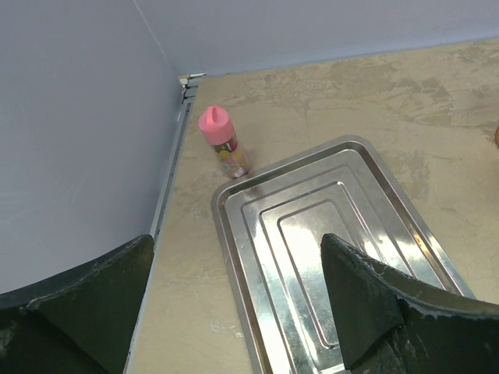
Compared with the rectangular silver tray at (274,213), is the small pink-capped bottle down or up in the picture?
Up
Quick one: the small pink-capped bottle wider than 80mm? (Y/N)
N
